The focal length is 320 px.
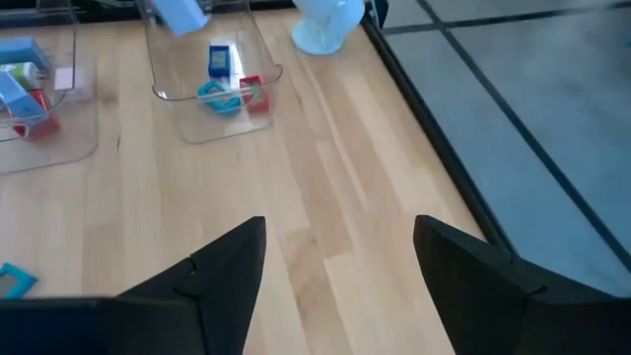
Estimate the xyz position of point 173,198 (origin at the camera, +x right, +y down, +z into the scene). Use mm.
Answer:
(-193, 31, 437)

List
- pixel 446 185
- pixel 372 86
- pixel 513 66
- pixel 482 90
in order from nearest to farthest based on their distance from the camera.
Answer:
pixel 446 185 → pixel 372 86 → pixel 482 90 → pixel 513 66

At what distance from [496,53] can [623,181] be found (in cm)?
104.3

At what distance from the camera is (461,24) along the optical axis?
223.8cm

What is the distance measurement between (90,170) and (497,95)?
2.088 m

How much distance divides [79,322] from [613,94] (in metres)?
2.859

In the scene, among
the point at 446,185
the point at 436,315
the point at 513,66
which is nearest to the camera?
the point at 436,315

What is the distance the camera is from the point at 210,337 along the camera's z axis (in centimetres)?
6.4

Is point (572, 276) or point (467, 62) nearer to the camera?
point (572, 276)

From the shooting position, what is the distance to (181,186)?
447mm

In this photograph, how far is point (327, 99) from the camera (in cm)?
56.4

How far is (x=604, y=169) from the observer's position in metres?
1.712

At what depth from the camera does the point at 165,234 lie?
411 millimetres

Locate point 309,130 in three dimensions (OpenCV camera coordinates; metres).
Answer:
(-0.008, -0.074, 0.524)

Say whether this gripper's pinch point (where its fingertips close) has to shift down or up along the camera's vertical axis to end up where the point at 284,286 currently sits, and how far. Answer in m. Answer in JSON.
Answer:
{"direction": "down", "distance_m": 0.119}

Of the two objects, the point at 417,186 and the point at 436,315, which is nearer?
the point at 436,315

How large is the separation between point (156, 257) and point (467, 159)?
1.582 metres

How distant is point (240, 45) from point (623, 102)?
8.349 ft

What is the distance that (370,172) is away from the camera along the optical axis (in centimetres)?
49.8

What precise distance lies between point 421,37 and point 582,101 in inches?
42.07

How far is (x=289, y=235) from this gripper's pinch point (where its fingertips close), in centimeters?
33.1

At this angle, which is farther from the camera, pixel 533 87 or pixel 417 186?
pixel 533 87

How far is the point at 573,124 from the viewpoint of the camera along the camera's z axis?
185.8 centimetres

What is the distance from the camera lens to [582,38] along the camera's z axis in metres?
2.330

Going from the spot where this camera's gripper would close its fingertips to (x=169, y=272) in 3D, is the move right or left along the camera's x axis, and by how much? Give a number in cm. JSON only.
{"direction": "left", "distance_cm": 4.1}

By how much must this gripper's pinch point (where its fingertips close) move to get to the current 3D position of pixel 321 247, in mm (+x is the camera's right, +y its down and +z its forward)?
(0, 76, 319)

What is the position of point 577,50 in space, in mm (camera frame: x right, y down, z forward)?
(1869, -890, 2251)
